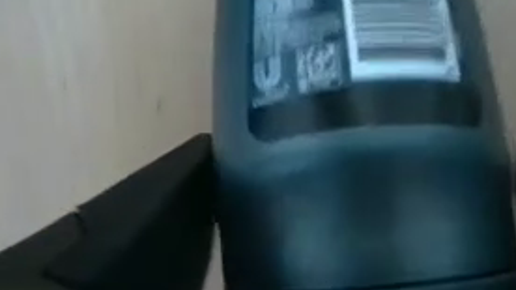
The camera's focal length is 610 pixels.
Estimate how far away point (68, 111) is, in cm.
10.6
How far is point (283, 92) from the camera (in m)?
0.08
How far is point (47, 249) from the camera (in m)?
0.07
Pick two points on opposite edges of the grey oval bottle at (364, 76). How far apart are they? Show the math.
Physical size ≈ 3.7 cm
Opposite edges: (215, 93), (488, 62)
Size in the image = √((488 − 215)² + (93 − 62)²) = 275 px
